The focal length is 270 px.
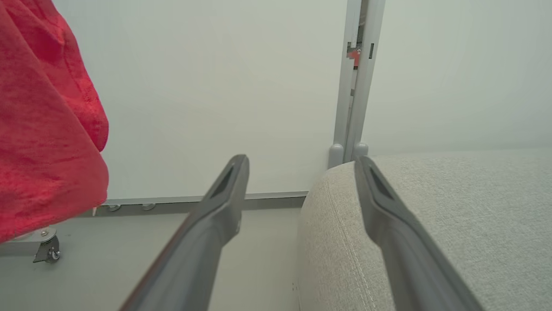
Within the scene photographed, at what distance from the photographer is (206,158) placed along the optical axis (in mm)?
695

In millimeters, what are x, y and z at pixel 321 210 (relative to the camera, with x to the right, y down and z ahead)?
(65, 77, 378)

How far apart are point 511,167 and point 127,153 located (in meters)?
0.778

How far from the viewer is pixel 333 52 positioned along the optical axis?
0.584 metres

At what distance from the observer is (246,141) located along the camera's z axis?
0.677 meters

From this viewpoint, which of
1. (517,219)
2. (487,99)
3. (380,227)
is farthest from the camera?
(487,99)

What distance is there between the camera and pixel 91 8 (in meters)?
0.514

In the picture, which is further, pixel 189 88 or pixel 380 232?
pixel 189 88

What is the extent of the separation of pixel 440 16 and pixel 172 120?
0.653 m

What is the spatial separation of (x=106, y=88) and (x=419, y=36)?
71.0 centimetres

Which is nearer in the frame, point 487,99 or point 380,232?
point 380,232

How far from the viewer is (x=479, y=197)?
31.6 centimetres

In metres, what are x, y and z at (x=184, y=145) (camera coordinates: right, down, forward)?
(-0.226, -0.026, 0.673)

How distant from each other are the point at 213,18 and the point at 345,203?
17.71 inches

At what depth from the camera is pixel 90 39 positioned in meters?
0.544

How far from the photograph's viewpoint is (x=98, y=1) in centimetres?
50.8

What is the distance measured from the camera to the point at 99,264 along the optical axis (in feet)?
2.147

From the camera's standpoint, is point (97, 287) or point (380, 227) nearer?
point (380, 227)

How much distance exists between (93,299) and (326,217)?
54.6 cm

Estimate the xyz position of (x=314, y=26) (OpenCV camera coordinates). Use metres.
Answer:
(0.083, -0.277, 0.556)

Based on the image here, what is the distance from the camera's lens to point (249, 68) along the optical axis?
592 mm

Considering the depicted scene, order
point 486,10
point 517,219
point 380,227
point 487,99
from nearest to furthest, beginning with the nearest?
1. point 380,227
2. point 517,219
3. point 486,10
4. point 487,99

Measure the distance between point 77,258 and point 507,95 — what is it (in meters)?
1.142
